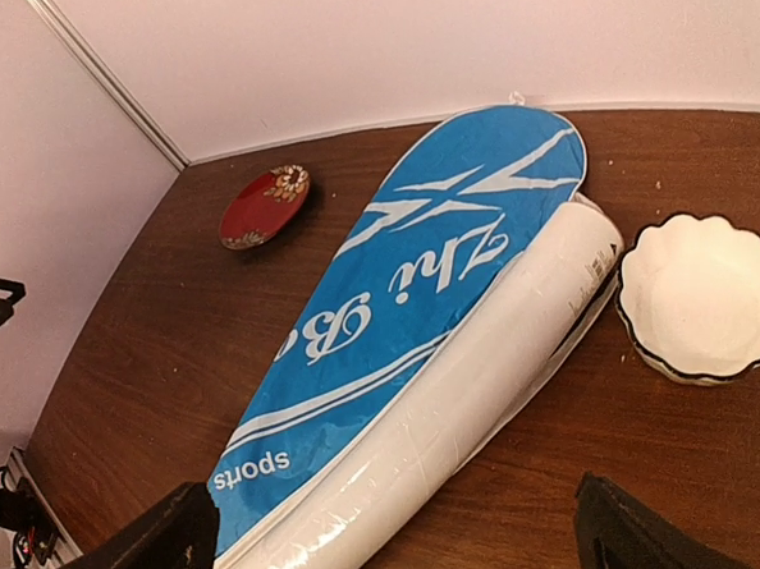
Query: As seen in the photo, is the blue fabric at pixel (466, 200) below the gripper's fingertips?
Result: No.
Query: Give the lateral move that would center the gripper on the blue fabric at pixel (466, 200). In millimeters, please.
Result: It comes to 74 millimeters to the right.
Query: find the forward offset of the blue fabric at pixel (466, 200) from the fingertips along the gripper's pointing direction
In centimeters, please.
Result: 35.7 centimeters in the pointing direction.
